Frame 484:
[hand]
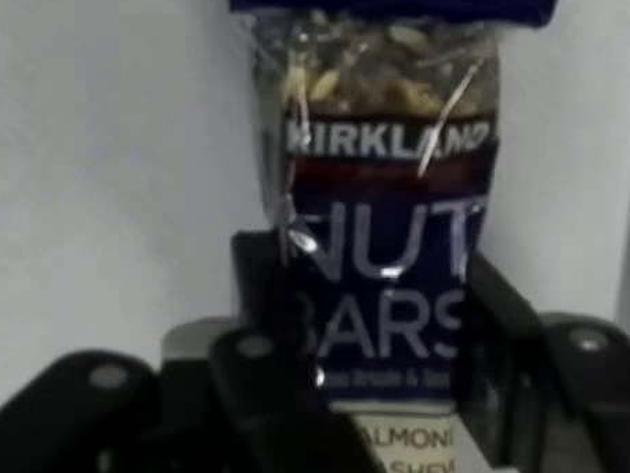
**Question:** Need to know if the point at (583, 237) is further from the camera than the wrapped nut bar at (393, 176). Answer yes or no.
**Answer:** Yes

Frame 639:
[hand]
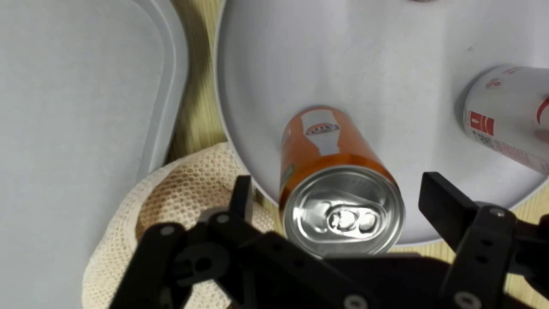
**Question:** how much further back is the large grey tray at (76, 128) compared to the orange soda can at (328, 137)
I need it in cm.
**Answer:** 6.7 cm

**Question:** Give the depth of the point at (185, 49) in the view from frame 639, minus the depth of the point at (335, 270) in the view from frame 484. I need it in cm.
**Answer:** 5.4 cm

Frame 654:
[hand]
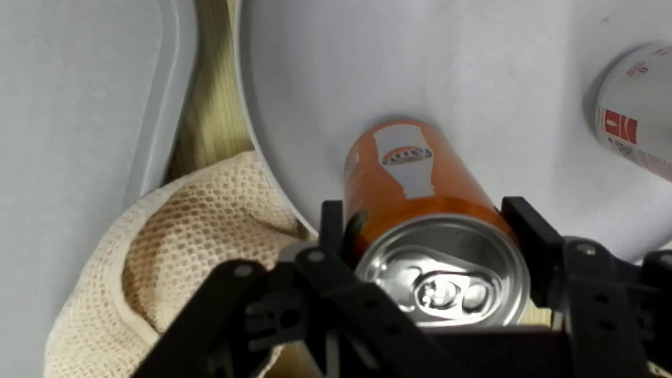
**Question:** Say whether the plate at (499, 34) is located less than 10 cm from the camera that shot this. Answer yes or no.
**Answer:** No

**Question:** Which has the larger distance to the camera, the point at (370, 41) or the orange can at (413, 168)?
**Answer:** The point at (370, 41)

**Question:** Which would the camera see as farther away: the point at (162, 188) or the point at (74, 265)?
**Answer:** The point at (74, 265)

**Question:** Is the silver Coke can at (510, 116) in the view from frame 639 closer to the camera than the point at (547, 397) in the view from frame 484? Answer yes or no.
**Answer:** No

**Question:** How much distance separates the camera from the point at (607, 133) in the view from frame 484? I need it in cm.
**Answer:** 19.3 cm

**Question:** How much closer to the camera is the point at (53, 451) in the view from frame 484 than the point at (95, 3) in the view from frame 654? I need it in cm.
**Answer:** 10.4 cm

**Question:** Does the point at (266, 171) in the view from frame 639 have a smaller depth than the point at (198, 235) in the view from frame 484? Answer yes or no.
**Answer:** No

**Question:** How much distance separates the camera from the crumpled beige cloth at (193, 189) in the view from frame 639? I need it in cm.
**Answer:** 22.6 cm

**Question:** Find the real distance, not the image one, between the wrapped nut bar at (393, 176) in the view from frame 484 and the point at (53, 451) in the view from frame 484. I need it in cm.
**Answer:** 5.9 cm

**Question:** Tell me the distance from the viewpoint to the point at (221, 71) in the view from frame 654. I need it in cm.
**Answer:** 22.5 cm

